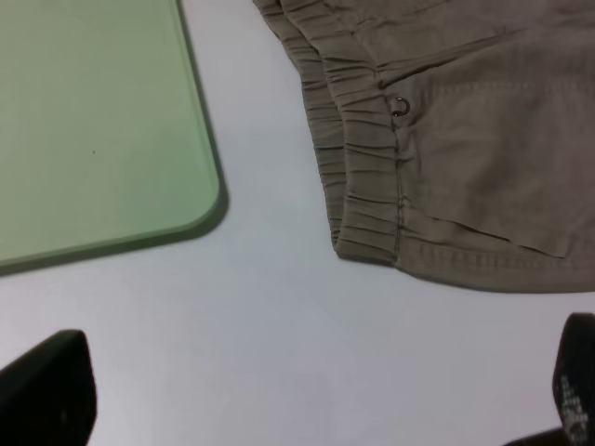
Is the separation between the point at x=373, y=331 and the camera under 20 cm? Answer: No
